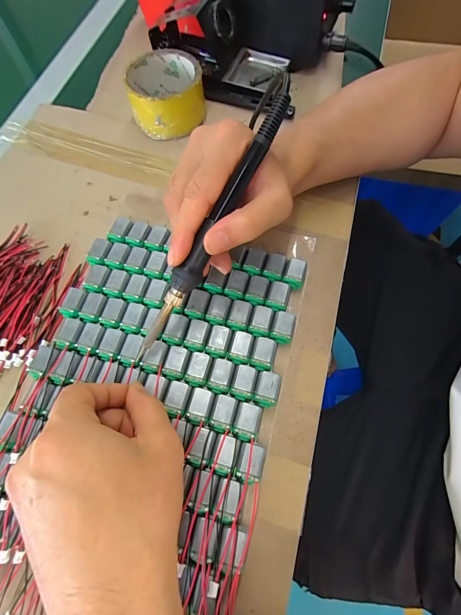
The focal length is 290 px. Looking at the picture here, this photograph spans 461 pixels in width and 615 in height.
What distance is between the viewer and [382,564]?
0.31 m

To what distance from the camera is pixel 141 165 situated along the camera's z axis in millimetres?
333

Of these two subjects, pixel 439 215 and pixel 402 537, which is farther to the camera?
pixel 439 215

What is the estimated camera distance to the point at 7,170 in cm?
33.2

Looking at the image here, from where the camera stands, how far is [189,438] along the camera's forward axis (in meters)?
0.22

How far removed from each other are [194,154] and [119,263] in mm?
123

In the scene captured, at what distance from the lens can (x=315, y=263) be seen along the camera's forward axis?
0.29 meters

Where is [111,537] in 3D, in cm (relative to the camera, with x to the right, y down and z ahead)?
(-5.2, 10.1, 12.8)

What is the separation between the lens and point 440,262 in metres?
0.43

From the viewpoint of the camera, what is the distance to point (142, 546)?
0.13 metres

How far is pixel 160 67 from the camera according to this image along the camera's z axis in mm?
345

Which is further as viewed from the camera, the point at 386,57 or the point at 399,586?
the point at 386,57

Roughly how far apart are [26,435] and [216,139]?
25.7 cm

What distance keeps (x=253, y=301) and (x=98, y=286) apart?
14.1 cm

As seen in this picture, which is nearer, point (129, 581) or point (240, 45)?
point (129, 581)

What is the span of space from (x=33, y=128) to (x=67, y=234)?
16.5 cm

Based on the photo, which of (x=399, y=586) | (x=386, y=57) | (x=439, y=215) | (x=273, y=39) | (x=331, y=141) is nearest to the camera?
(x=331, y=141)

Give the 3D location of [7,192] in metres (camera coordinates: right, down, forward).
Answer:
(-0.244, -0.125, 0.318)

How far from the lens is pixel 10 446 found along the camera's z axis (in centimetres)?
22.0

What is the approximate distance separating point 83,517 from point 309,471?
16.1cm

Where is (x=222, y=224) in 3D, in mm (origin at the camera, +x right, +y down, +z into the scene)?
(-5, -54, 190)

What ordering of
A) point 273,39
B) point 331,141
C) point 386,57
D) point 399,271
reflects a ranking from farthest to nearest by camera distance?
point 386,57
point 399,271
point 273,39
point 331,141

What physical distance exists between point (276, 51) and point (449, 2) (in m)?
0.77
